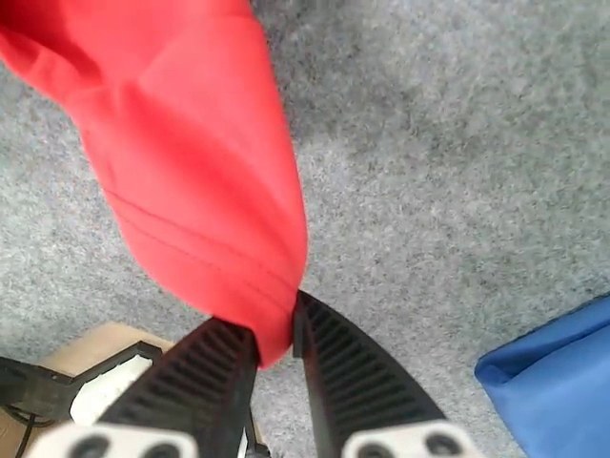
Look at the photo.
From where the picture was taken, the point at (187, 128) is about 13.2 centimeters away.
The point at (256, 112) appears at a camera distance of 13.0 centimeters.
The depth of the point at (156, 44) is 13.7 centimeters.
Relative to the point at (206, 162), the point at (582, 104) is further back by 5.7 centimeters.
The point at (88, 27) sits 14.5 centimeters from the camera.
The image puts the point at (235, 160) at a depth of 13.0 centimeters.
